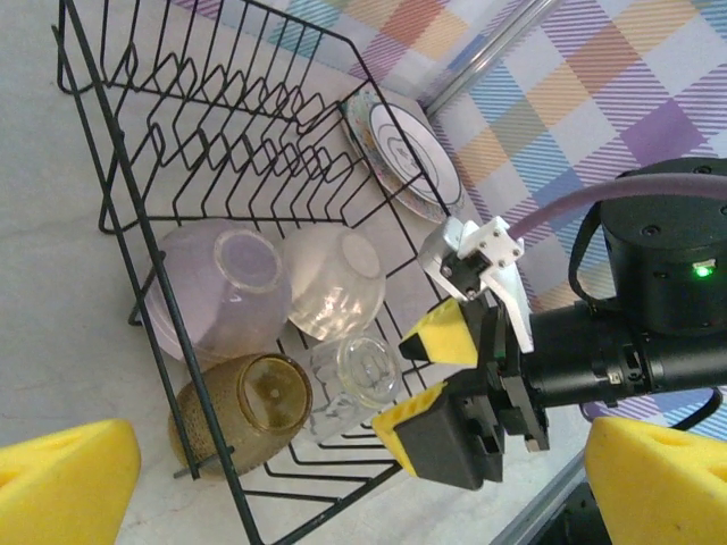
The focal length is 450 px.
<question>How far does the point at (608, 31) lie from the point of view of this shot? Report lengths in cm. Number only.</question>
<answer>76.0</answer>
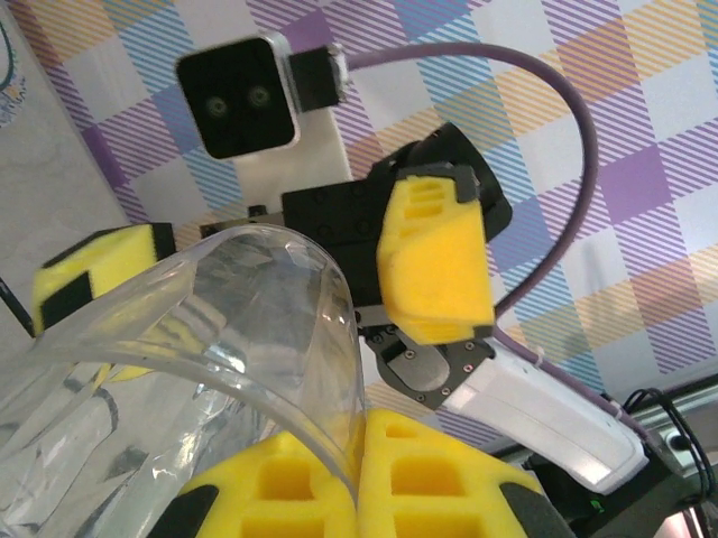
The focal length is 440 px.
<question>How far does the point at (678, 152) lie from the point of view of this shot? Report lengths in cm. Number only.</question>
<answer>61.4</answer>
